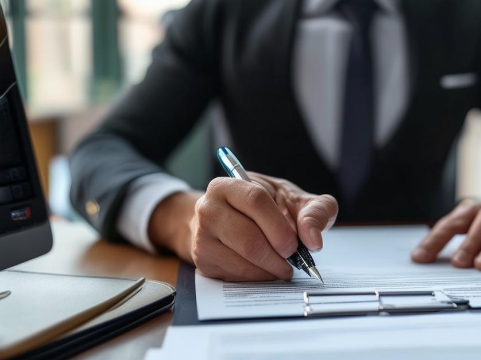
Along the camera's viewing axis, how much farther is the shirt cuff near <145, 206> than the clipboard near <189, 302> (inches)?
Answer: 5.8
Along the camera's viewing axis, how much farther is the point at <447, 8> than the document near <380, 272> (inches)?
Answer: 12.6
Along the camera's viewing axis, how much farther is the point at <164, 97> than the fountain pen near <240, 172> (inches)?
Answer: 9.8
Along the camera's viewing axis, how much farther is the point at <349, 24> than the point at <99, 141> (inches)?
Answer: 5.0
